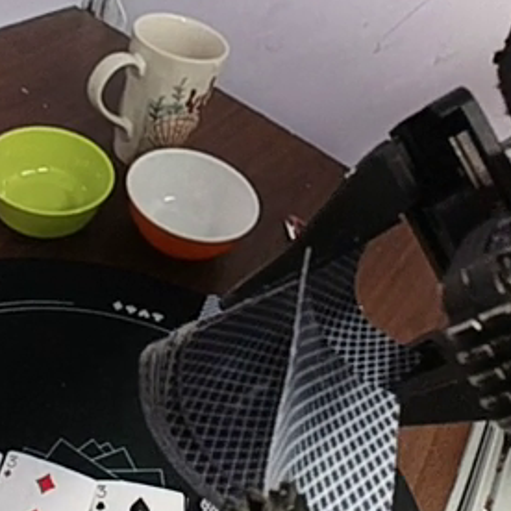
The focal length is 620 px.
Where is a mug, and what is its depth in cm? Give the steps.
Position in the image: (150, 115)
Edge pixels: (115, 132), (207, 26)
Span in the image = √((207 − 115)² + (132 − 26)²) = 140 px
Real span ≈ 13.9 cm
Depth = focal length × real span ÷ span in the image = 620 × 13.9 ÷ 140 = 61.6 cm
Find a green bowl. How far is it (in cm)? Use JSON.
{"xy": [47, 178], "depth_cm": 53.6}
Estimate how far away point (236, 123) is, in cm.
74.7
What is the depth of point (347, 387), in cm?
16.5
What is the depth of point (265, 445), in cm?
15.4
